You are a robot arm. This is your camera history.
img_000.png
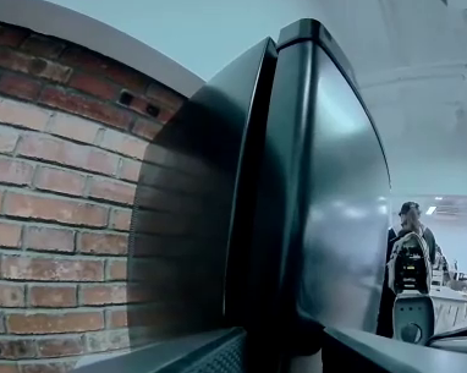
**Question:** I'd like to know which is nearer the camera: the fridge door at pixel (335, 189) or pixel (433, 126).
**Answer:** The fridge door at pixel (335, 189).

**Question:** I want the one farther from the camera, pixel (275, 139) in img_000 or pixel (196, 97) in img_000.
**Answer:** Pixel (196, 97) in img_000.

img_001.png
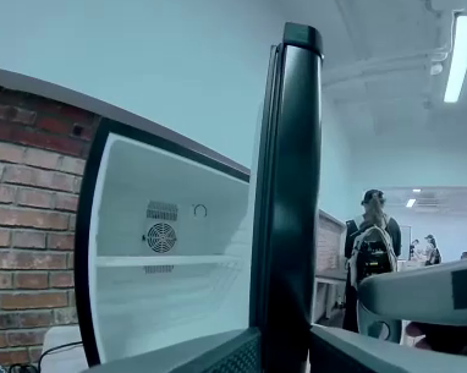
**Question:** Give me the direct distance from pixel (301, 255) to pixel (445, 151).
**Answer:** About 3544 mm.

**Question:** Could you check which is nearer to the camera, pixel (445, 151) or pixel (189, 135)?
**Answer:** Pixel (189, 135).

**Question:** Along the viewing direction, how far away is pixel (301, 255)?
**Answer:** About 88 mm.

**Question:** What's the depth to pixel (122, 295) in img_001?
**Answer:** About 413 mm.

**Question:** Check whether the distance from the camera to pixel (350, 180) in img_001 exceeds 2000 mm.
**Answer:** Yes.

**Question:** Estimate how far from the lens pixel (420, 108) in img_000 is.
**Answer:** About 1695 mm.

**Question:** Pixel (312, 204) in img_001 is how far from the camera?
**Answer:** About 95 mm.

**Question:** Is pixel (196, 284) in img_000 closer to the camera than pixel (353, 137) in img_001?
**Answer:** Yes.

